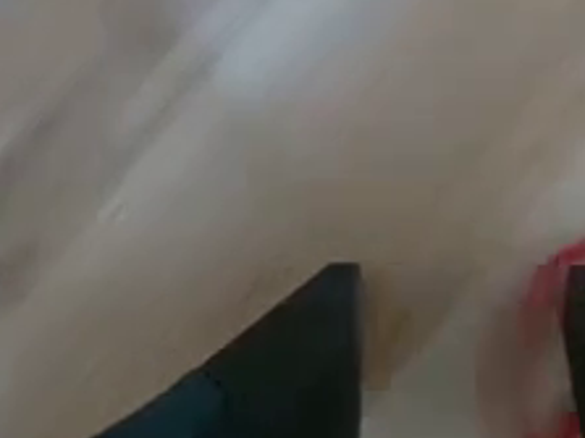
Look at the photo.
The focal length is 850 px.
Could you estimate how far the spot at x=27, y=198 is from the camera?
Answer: About 11 centimeters
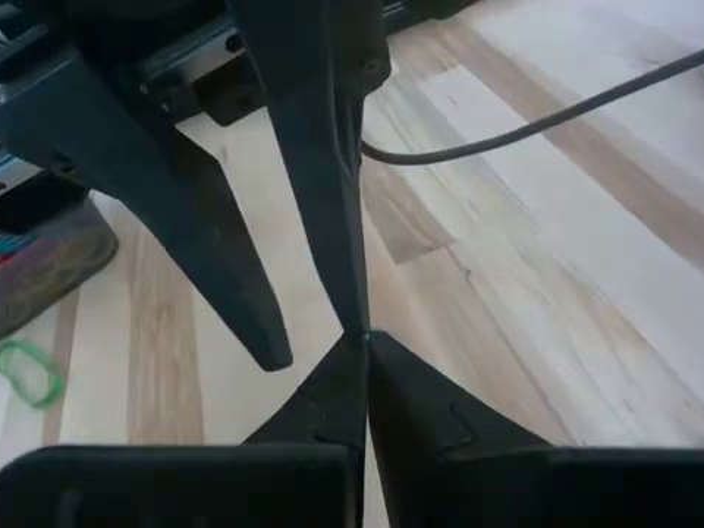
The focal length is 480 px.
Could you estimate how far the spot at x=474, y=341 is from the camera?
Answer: About 25 centimeters
